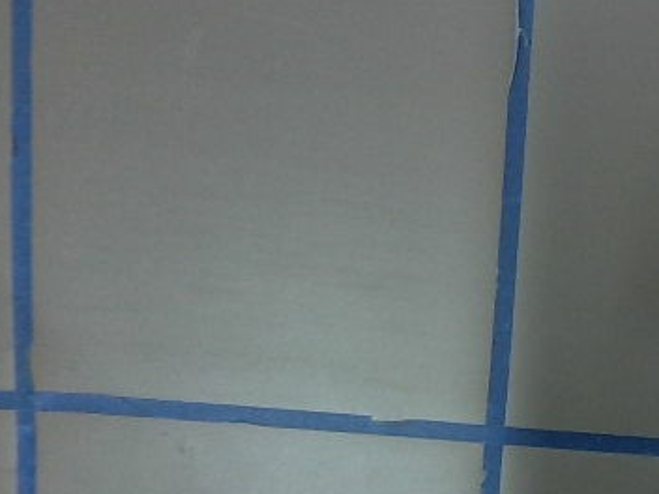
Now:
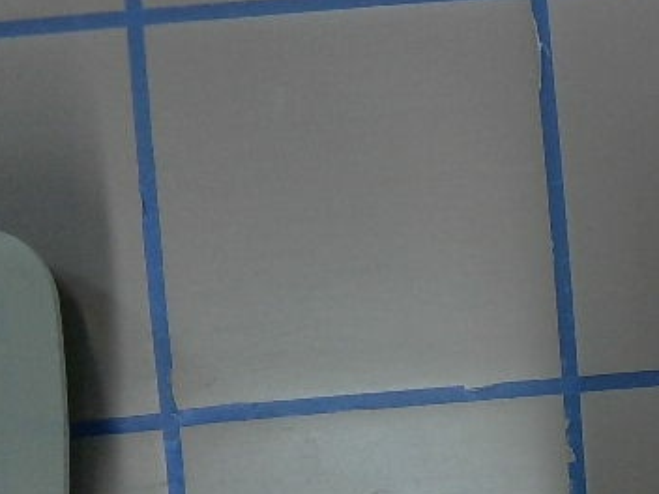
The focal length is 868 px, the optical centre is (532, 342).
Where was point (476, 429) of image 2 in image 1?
[378, 467]
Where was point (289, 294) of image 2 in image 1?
[179, 280]
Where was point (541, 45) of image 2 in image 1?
[521, 30]
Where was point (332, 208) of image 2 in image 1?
[243, 186]
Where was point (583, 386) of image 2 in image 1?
[508, 438]
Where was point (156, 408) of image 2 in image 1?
[9, 385]
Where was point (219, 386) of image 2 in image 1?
[87, 373]
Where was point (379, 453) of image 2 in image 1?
[263, 476]
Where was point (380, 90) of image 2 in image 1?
[320, 52]
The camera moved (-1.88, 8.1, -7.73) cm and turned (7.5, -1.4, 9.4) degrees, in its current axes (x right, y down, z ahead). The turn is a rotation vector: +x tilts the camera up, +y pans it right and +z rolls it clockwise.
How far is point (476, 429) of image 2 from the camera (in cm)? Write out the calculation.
Match in image 1: (378, 467)
Lens distortion: small
With the camera's turn undone = (378, 467) rotated by (-7.5, 1.4, -9.4) degrees = (428, 607)
Parallax in y = 607 - 429 = 178 px
Pixels from centre = 607 - 342 = 265 px
Depth = (focal length * move down - pixels from centre * move ahead) / parallax = (868 * 8.1 - 265 * (-7.73)) / 178 = (7030.8 - (-2048.45)) / 178 = 9079.25 / 178 = 51.0 cm
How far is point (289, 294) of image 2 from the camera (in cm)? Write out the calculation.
Match in image 1: (179, 280)
Lens distortion: small
With the camera's turn undone = (179, 280) rotated by (-7.5, 1.4, -9.4) degrees = (206, 450)
Parallax in y = 450 - 294 = 156 px
Pixels from centre = 450 - 342 = 108 px
Depth = (focal length * move down - pixels from centre * move ahead) / parallax = (868 * 8.1 - 108 * (-7.73)) / 156 = (7030.8 - (-834.84)) / 156 = 7865.64 / 156 = 50.4 cm
